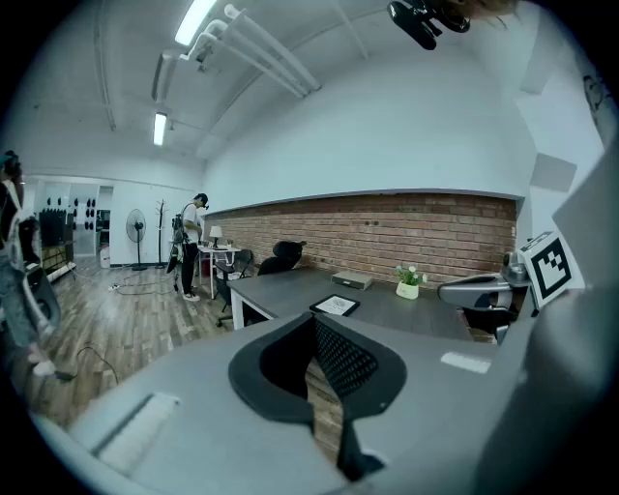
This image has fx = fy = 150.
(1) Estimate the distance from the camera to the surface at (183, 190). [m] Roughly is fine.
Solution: 2.9
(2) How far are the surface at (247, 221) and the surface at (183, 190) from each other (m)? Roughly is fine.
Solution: 2.7
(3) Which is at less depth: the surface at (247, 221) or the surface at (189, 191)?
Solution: surface at (247, 221)
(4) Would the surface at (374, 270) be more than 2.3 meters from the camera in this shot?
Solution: no
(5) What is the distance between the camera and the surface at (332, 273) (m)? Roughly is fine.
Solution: 1.2
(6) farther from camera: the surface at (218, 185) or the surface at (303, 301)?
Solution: surface at (218, 185)
